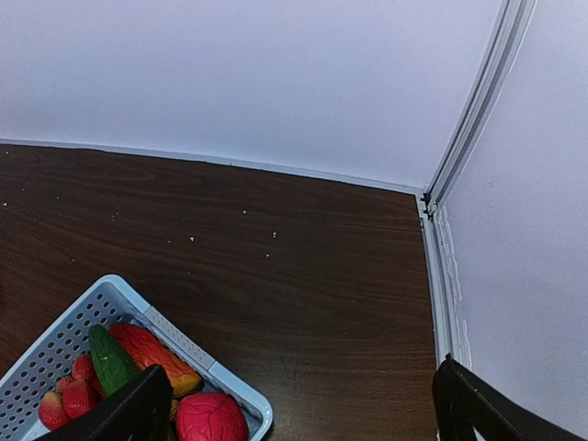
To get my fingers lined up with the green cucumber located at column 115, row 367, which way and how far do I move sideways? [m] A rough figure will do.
left: 0.16 metres
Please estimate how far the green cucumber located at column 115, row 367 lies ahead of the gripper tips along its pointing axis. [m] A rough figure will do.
0.08 metres
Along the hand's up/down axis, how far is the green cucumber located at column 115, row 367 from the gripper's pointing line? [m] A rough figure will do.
down: 0.12 metres
